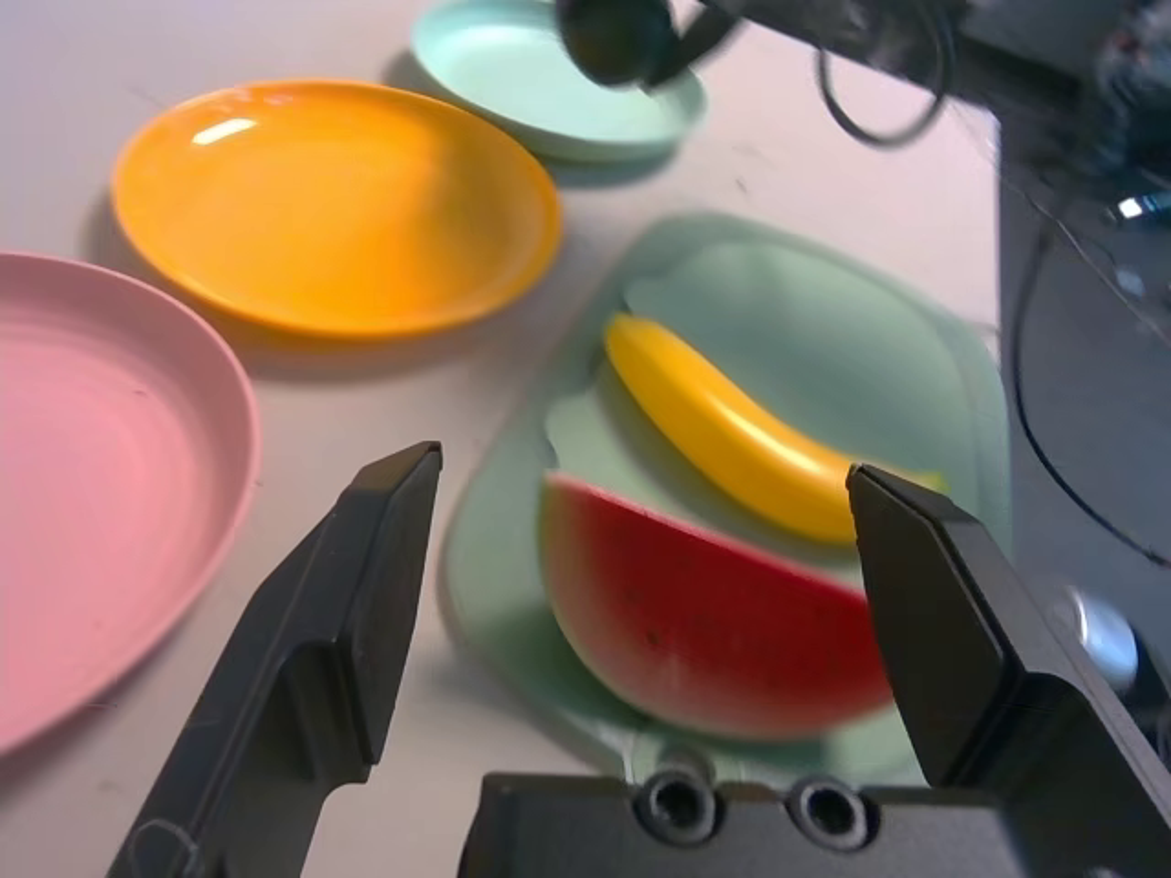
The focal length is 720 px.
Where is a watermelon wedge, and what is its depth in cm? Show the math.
Position in the image: (714, 635)
Edge pixels: (543, 569), (883, 703)
Span in pixels = sqrt((883 - 543)^2 + (703 - 569)^2) = 365 px
True span ≈ 10.7 cm
Depth = focal length * true span / span in pixels = 720 * 10.7 / 365 = 21.1 cm
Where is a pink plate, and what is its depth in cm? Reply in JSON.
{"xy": [128, 406], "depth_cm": 26.6}
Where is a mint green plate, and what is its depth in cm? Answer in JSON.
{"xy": [838, 348], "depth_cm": 38.4}
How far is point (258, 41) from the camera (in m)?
0.451
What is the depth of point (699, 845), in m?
0.057
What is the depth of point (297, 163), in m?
0.377
